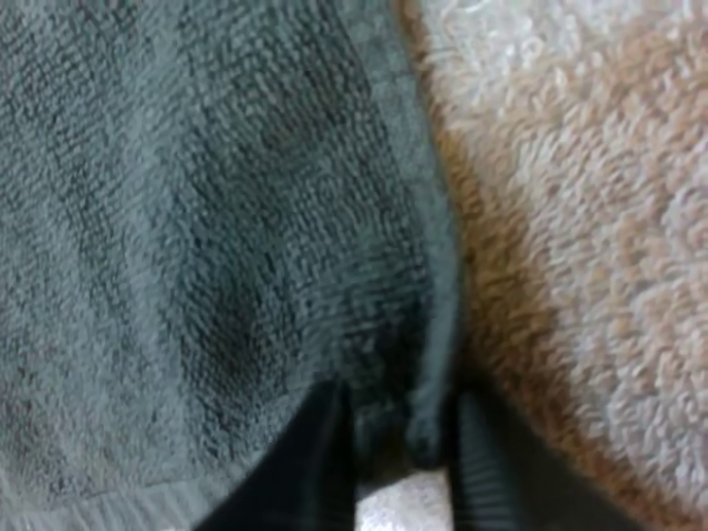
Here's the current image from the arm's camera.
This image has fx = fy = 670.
nearest to cam (the spot at pixel (167, 306)|the spot at pixel (501, 50)): spot at pixel (501, 50)
the towel at (200, 200) camera range (inches): 5.1
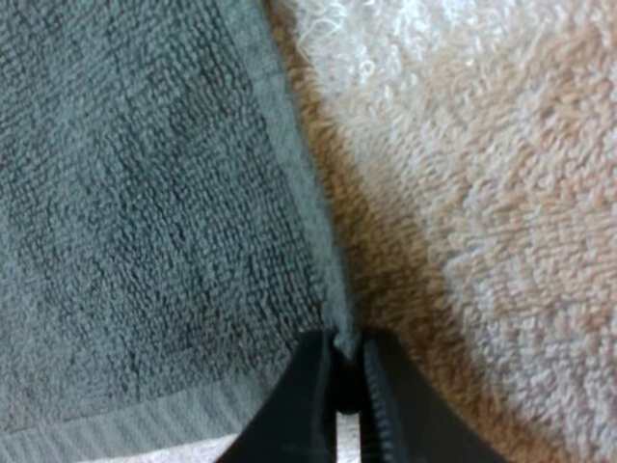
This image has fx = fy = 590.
the towel at (163, 192) camera range (inches): 5.1
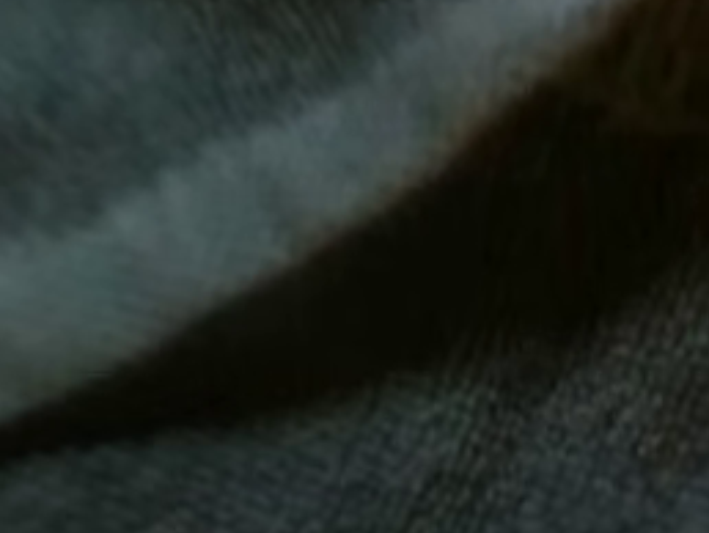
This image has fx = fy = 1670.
the spot at pixel (364, 262) camera range (inches): 5.9
